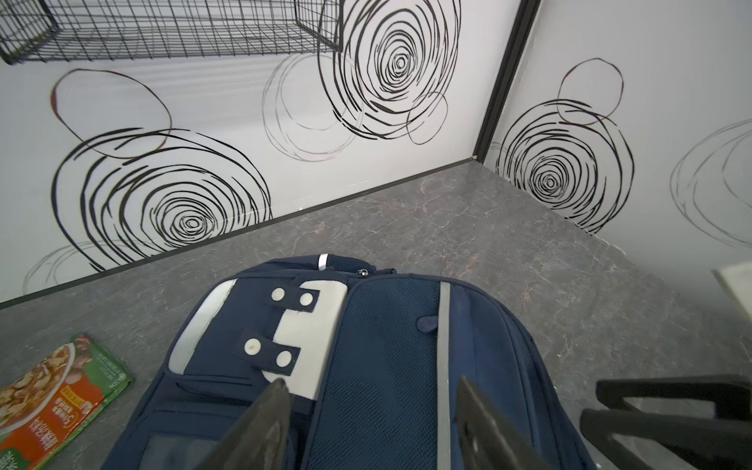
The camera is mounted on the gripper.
How far must the fingertips go to be at the bag at (364, 335) (cm)? A rough figure will do.
16 centimeters
